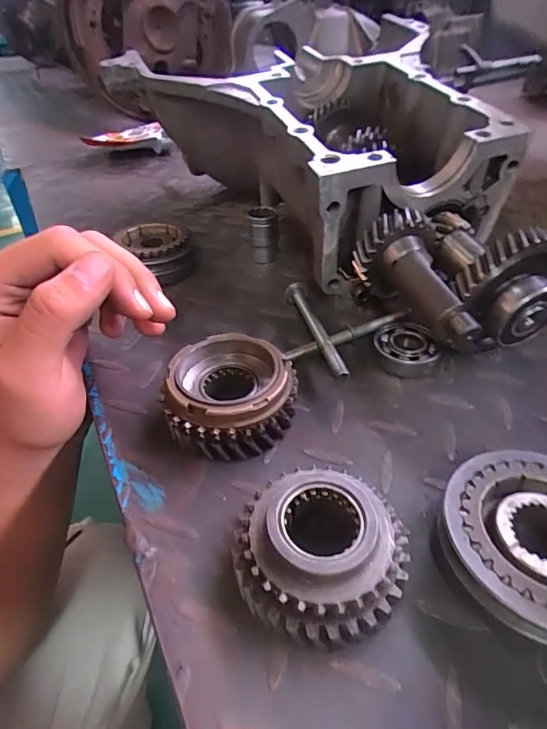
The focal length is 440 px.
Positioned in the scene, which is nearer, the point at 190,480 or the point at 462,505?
the point at 462,505

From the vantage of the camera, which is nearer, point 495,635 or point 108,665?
point 495,635

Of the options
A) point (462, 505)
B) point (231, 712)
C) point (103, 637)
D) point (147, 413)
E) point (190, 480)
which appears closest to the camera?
point (231, 712)

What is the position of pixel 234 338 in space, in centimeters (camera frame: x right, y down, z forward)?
(-2.0, -1.4, 23.5)

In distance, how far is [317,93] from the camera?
1.208 ft

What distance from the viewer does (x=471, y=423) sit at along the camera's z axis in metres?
0.227

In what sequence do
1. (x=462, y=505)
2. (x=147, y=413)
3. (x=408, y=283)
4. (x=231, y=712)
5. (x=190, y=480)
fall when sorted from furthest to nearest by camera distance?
(x=408, y=283)
(x=147, y=413)
(x=190, y=480)
(x=462, y=505)
(x=231, y=712)

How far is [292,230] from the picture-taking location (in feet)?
1.212

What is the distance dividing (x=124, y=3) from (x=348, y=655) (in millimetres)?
1128

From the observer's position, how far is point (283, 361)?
22.4cm

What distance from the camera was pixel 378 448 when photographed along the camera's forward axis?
0.214 metres

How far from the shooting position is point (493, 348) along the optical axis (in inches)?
10.53

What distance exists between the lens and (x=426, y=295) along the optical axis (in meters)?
0.272

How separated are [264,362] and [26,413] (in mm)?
115

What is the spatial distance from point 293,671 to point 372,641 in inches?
1.12

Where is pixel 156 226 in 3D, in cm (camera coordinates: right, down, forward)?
(-9.5, -11.3, 36.2)

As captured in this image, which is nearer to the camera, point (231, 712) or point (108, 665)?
point (231, 712)

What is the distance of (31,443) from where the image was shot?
21.8 cm

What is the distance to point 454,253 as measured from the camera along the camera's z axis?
26.4 centimetres

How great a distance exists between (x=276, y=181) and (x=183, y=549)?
29.7cm

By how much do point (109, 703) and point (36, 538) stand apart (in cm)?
23.3

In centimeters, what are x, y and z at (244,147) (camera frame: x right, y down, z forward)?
(-2.5, -18.4, 37.6)

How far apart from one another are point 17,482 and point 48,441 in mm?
51
